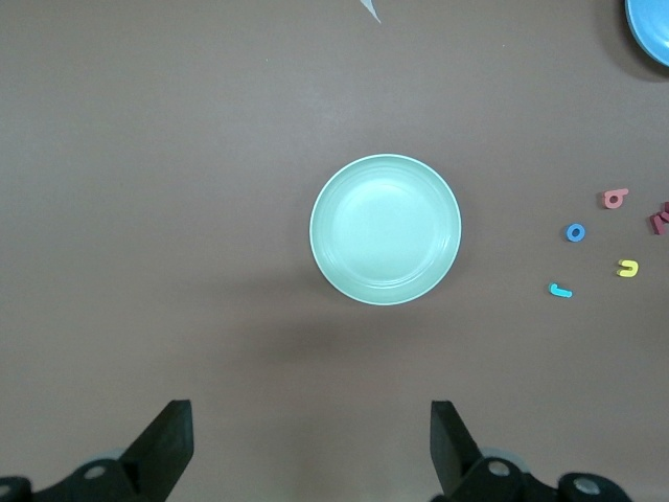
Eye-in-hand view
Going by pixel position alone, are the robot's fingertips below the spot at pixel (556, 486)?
No.
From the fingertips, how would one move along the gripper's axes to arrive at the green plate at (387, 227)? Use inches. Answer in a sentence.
The displacement from the fingertips to the green plate in the end-effector frame is 3.0 in to the right, 2.6 in up and 15.4 in forward.
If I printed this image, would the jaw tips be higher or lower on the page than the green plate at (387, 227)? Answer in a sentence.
In the image, the jaw tips appear lower than the green plate at (387, 227).
